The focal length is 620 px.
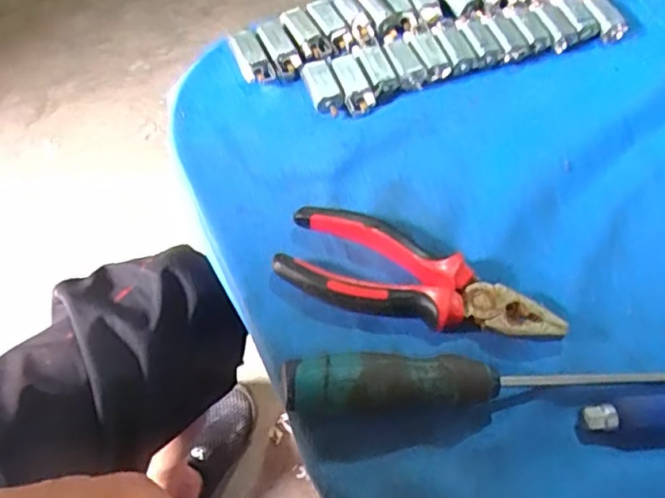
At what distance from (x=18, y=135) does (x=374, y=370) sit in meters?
1.108

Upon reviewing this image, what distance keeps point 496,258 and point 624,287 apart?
7.4cm

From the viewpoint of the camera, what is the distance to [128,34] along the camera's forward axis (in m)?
1.299

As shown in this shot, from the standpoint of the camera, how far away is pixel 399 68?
0.428 m

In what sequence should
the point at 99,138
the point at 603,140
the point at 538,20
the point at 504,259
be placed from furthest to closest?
1. the point at 99,138
2. the point at 538,20
3. the point at 603,140
4. the point at 504,259

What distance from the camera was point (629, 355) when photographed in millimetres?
346

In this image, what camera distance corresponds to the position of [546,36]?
0.452 metres

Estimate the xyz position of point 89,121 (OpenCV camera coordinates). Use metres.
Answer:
(-0.467, -0.245, 1.186)

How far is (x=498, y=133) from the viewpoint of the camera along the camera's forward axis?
1.366 feet

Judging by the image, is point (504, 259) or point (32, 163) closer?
point (504, 259)

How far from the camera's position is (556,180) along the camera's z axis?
0.397 metres

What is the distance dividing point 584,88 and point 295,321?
266mm

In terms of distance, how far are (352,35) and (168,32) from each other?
1.003 meters

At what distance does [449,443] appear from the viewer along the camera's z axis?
316mm

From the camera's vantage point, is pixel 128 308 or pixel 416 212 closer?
pixel 416 212

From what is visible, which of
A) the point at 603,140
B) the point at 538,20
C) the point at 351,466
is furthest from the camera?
the point at 538,20

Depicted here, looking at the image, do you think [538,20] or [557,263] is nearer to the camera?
[557,263]

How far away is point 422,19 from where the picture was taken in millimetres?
453

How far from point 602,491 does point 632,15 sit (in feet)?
1.165

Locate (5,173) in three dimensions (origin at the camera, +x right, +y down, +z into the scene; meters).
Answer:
(-0.639, -0.147, 1.202)

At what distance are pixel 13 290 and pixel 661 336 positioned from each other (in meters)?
1.268

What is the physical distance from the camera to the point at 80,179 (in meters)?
1.233

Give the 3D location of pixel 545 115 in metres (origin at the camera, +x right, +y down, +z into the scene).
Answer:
(0.143, -0.090, 0.425)
